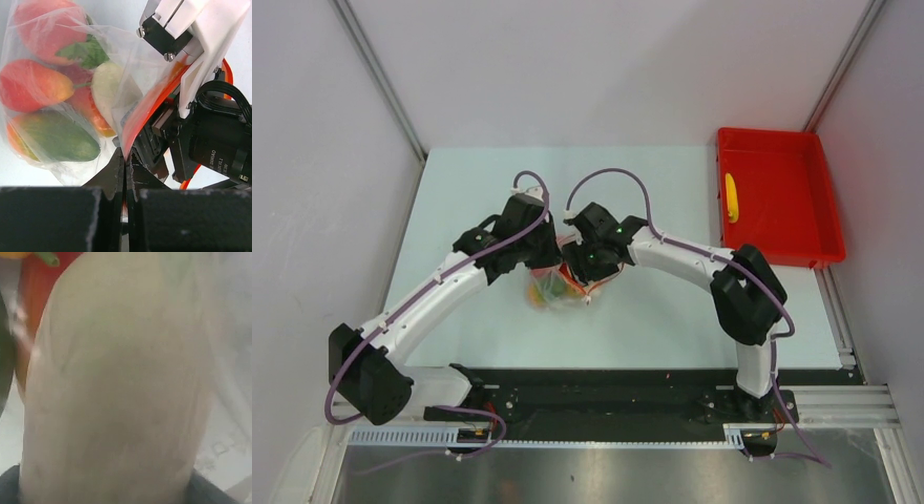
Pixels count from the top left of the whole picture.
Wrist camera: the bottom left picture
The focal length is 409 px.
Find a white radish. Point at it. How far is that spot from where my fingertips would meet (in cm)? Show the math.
Where the fingertips would meet: pixel (98, 469), depth ≈ 14.9 cm
White radish: pixel (108, 415), depth ≈ 8.9 cm
Ahead = object depth - fingertip depth = 8.9 - 14.9 = -6.0 cm
Right of the fingertips ≈ 0.2 cm
Down from the fingertips ≈ -1.8 cm
Total distance = √(ahead² + right² + down²) = √((-6.0)² + 0.2² + (-1.8)²) = 6.3 cm
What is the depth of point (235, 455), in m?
0.212
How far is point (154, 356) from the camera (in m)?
0.088
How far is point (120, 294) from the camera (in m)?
0.087
